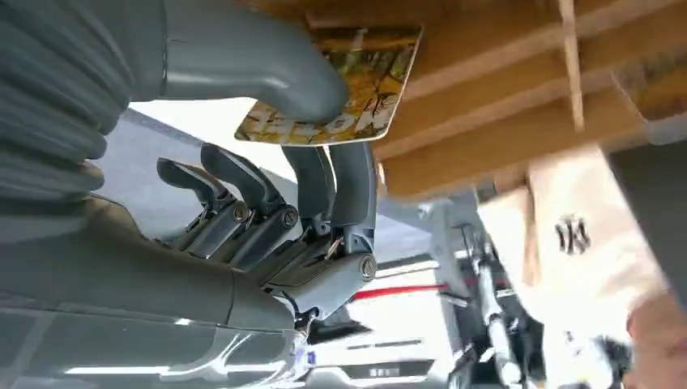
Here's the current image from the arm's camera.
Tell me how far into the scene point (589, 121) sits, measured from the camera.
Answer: approximately 16.0 cm
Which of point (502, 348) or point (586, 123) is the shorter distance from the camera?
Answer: point (586, 123)
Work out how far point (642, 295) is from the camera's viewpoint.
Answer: approximately 60.9 cm
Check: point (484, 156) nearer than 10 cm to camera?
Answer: no
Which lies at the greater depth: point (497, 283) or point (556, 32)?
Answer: point (497, 283)
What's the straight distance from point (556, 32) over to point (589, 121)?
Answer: approximately 5.0 cm
